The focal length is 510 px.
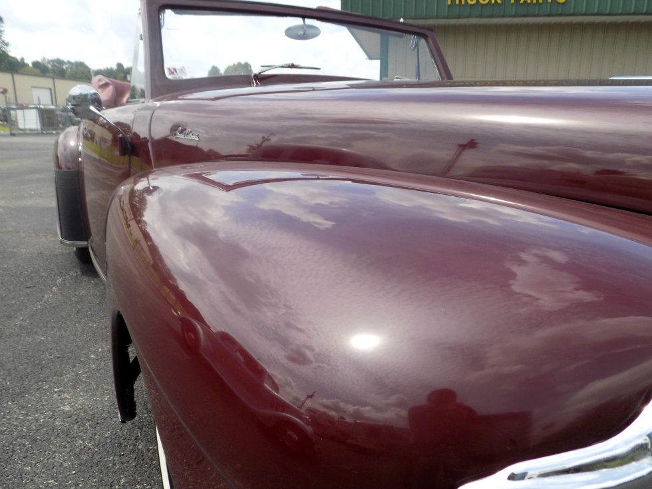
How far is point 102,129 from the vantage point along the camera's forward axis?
215 centimetres

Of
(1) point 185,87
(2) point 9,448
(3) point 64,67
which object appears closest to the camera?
(2) point 9,448

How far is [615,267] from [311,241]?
40 centimetres

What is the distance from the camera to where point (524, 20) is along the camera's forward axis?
9031mm

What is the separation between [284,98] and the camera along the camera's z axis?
4.66 ft

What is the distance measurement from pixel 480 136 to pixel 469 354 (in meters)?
0.66

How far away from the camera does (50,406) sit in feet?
5.53

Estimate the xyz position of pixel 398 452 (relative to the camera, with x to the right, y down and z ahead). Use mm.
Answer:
(72, 206, 502)

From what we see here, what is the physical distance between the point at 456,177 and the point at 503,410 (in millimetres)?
674

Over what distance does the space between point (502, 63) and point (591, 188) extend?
9.54m

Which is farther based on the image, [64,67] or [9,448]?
[64,67]

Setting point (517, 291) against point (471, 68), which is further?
point (471, 68)

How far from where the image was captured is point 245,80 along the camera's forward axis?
6.92 feet

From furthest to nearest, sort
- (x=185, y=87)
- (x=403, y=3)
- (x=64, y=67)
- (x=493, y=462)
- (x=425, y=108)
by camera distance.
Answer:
(x=64, y=67), (x=403, y=3), (x=185, y=87), (x=425, y=108), (x=493, y=462)

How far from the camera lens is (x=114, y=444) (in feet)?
4.93

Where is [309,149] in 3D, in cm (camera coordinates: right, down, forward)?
(-4, -24, 129)

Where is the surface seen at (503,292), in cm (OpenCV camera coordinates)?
(21, 6, 59)

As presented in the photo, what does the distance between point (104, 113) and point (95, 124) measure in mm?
157

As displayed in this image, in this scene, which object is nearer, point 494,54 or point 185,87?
point 185,87

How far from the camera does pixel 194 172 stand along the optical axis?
110 cm

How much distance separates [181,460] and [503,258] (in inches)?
20.7

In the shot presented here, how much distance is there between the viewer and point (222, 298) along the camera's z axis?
0.66m

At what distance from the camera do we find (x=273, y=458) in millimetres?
555
